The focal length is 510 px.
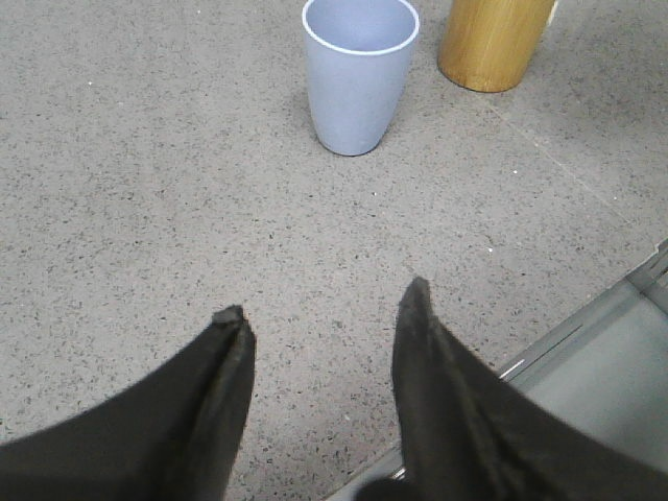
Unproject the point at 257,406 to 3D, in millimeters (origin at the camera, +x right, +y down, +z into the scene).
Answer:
(-44, 102, 293)

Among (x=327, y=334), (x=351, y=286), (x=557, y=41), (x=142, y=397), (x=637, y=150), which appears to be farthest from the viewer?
(x=557, y=41)

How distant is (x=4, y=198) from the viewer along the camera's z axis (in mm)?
370

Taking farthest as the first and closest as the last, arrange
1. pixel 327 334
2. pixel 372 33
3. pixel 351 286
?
pixel 372 33 → pixel 351 286 → pixel 327 334

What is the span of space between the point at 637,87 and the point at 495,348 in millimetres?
322

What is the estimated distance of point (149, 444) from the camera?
0.211 feet

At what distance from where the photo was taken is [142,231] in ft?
1.18

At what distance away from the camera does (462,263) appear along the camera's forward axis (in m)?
0.36

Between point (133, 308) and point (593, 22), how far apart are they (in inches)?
20.93

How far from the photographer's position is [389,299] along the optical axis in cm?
33.8

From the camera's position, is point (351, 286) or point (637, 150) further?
point (637, 150)

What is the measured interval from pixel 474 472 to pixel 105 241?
33.0 cm

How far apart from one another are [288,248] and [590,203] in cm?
23.4

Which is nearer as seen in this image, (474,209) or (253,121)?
(474,209)

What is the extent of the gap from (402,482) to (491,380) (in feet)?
0.10

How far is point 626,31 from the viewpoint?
1.771 feet

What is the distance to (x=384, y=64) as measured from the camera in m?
0.33

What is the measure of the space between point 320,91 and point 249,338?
274 mm

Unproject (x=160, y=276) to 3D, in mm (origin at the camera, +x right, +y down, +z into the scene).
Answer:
(-115, 32, 339)

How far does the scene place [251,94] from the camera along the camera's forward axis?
0.45m

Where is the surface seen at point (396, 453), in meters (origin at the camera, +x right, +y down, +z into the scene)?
(0.034, 0.126, 0.286)

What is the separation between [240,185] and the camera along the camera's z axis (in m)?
0.39
